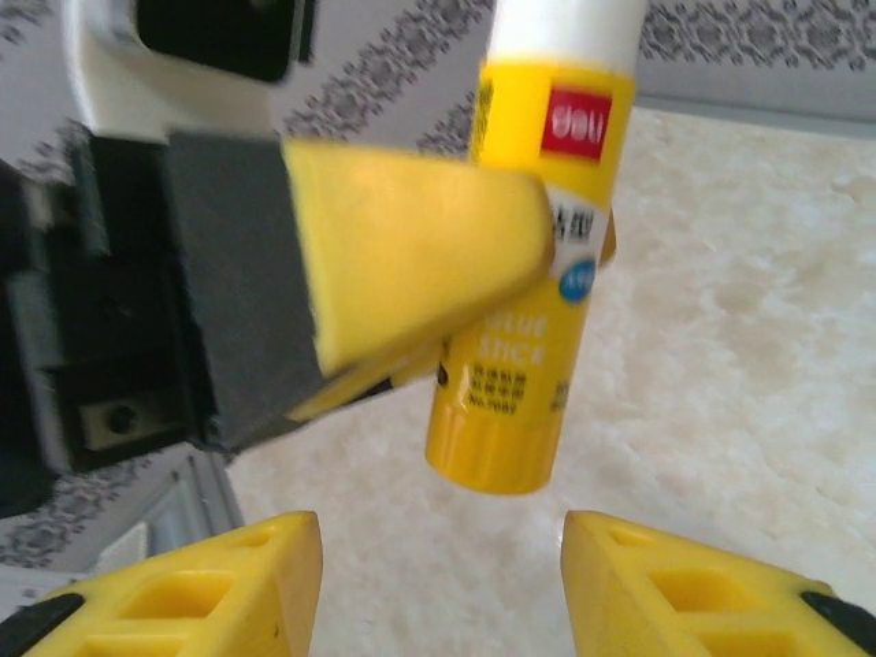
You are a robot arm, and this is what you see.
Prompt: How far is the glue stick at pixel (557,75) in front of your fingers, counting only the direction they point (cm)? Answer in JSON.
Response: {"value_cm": 1.6}

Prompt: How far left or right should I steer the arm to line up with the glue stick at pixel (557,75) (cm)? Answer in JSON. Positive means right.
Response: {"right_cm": 1.7}

